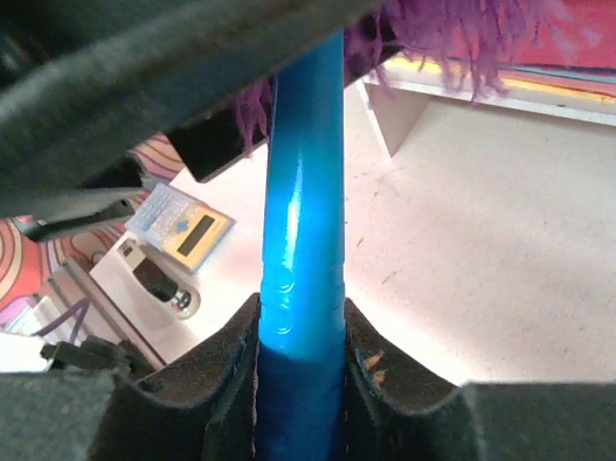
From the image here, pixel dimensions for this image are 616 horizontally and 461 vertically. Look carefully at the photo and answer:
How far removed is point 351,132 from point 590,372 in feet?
1.226

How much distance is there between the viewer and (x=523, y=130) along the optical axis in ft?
1.616

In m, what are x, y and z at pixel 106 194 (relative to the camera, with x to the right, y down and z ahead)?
(-0.032, -0.006, 0.073)

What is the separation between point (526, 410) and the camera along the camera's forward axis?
32 millimetres

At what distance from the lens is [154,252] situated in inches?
23.84

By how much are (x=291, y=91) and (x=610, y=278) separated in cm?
37.1

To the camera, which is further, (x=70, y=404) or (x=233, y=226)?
(x=233, y=226)

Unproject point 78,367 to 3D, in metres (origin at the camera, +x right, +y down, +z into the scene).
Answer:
(-0.187, 0.111, 0.369)

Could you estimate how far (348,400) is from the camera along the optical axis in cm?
10.1

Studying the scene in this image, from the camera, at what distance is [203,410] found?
0.058 meters

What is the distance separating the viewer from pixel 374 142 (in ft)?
1.861

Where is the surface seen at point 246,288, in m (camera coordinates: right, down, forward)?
(-0.070, 0.067, 0.523)

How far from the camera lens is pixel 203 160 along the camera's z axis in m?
0.146

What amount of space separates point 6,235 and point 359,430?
0.679 m

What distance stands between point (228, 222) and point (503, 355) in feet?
1.143

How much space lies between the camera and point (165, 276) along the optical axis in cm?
50.6

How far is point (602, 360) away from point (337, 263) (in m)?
0.337

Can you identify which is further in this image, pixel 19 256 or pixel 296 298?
pixel 19 256

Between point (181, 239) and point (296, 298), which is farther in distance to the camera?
point (181, 239)

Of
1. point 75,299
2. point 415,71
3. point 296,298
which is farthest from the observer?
point 75,299

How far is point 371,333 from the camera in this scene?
0.110m

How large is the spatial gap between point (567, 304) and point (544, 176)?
0.135 metres

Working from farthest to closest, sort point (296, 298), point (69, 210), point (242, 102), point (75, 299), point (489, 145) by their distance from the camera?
1. point (75, 299)
2. point (489, 145)
3. point (242, 102)
4. point (296, 298)
5. point (69, 210)
